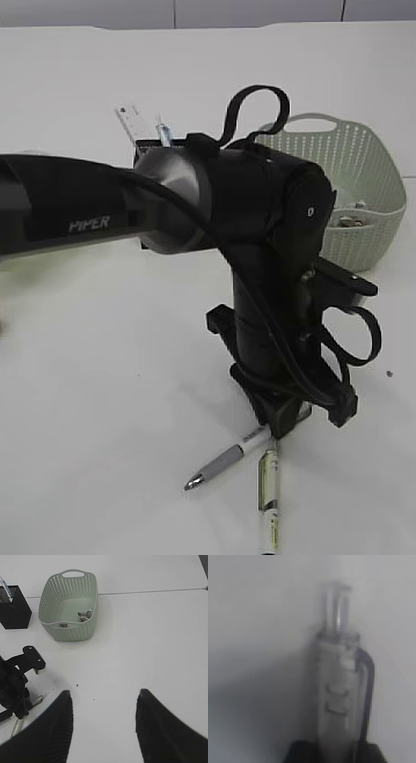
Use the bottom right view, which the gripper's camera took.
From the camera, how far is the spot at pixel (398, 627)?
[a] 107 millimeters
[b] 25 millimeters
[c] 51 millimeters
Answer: a
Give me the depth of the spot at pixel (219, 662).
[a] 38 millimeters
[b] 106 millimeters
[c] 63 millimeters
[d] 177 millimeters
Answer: b
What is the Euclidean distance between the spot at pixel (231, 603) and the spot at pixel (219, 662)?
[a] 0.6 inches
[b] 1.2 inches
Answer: a
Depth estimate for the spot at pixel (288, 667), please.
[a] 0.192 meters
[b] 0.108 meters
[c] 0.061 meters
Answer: b
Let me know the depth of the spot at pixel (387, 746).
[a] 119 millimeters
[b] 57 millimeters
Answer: a
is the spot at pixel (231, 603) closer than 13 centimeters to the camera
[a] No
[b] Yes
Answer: b
